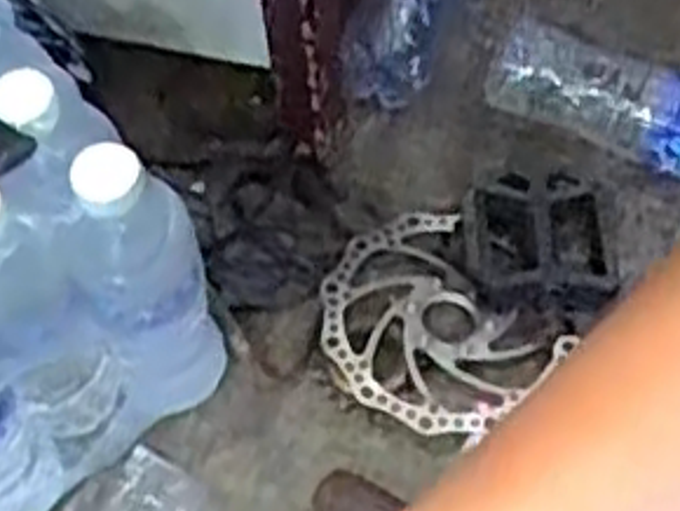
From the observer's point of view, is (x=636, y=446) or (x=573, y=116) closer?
(x=636, y=446)

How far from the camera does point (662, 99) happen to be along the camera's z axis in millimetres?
829

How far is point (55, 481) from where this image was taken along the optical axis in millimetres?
782

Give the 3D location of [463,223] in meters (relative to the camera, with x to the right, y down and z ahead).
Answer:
(0.076, -0.020, 0.840)

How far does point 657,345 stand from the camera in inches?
10.84

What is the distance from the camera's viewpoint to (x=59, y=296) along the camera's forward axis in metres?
0.671

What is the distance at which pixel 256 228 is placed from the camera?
839mm

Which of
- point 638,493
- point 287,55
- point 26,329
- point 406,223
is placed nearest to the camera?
point 638,493

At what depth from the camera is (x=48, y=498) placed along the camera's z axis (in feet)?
2.564

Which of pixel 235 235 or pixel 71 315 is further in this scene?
pixel 235 235

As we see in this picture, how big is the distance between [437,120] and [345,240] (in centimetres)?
10.8

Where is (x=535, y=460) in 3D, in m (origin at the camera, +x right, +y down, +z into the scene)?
(0.040, 0.042, 0.279)

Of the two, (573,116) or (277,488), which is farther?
(573,116)

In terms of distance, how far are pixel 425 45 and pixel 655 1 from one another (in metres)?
0.174

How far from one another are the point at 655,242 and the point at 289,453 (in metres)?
0.267

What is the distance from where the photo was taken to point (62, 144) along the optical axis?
65.9cm

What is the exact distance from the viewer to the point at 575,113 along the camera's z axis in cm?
86.6

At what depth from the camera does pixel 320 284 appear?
83.0 centimetres

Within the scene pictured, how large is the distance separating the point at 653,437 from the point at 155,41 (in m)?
0.678

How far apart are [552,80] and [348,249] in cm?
17.5

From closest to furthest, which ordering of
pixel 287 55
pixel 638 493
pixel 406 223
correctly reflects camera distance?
pixel 638 493, pixel 287 55, pixel 406 223

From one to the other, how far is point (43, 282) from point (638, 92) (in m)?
0.397

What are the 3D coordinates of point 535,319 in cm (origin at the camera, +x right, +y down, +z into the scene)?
(11.6, 3.8, 80.2)
